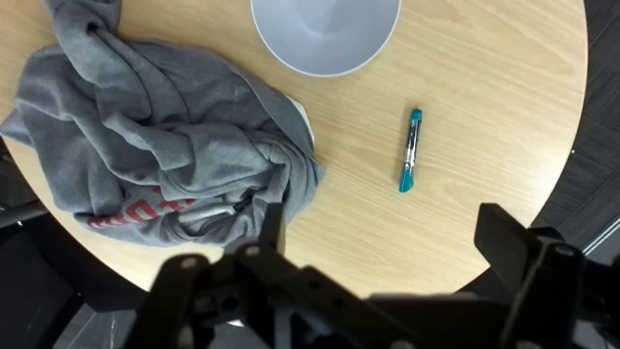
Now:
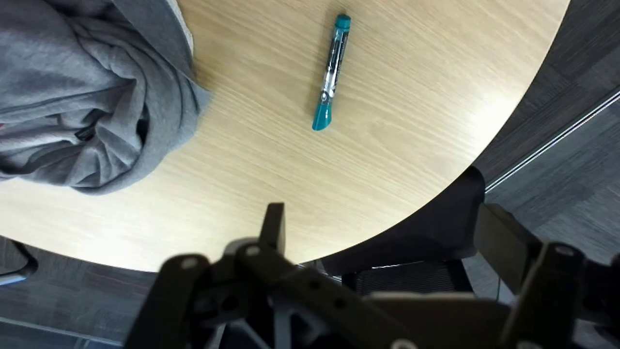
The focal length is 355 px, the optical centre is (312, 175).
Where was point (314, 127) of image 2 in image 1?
[400, 190]
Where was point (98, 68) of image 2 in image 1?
[261, 158]
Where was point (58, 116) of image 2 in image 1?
[223, 195]
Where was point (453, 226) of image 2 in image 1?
hidden
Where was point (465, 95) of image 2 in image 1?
[519, 156]
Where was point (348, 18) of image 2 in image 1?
[419, 111]
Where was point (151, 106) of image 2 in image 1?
[292, 180]
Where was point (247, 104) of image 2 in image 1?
[348, 177]
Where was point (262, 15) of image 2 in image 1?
[360, 116]
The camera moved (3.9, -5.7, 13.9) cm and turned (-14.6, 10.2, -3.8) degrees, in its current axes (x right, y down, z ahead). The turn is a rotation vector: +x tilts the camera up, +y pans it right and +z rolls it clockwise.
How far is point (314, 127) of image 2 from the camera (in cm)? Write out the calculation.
Same point in image 1: (400, 190)
Lens distortion: small
With the camera's turn undone = (400, 190) rotated by (14.6, -10.2, 3.8) degrees = (338, 103)
Shift in x = 338 - 314 = 24 px
Pixels from centre = 338 - 312 = 26 px
Depth = (focal length × move right - pixels from centre × move ahead) / shift = (355 × 3.9 - 26 × 13.9) / 24 = (1384.5 - 361.4) / 24 = 1023.1 / 24 = 42.6 cm
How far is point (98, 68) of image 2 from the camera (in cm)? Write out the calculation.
Same point in image 1: (261, 158)
Lens distortion: small
With the camera's turn undone = (261, 158) rotated by (14.6, -10.2, 3.8) degrees = (194, 55)
Shift in x = 194 - 98 = 96 px
Pixels from centre = 194 - 312 = -118 px
Depth = (focal length × move right - pixels from centre × move ahead) / shift = (355 × 3.9 - (-118) × 13.9) / 96 = (1384.5 - (-1640.2)) / 96 = 3024.7 / 96 = 31.5 cm
